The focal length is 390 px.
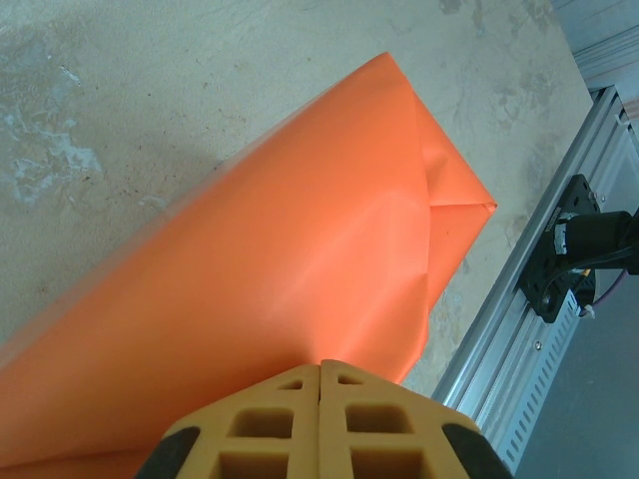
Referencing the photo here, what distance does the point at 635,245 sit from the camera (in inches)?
14.32

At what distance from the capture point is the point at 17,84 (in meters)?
0.19

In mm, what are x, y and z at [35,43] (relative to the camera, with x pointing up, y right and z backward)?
(99, -143, -196)

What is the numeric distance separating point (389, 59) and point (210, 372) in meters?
0.10

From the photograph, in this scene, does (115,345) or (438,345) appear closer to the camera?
(115,345)

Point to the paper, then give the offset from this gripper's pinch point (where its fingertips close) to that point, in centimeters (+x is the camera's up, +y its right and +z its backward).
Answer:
[280,270], offset (2.7, -0.9, 0.6)

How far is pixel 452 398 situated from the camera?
1.120ft

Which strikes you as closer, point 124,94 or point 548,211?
point 124,94

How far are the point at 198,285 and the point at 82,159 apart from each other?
0.17 meters

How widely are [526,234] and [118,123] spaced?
0.41 metres

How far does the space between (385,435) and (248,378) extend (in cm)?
3.6

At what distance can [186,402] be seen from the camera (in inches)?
3.19

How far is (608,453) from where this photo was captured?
484mm

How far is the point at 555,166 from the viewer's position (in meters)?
0.47

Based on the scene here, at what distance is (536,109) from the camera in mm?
461

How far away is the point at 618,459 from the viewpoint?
19.56 inches

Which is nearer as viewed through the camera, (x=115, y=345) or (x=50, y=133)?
(x=115, y=345)

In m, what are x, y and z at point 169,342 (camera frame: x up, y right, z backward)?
(-0.021, -0.030, -0.078)
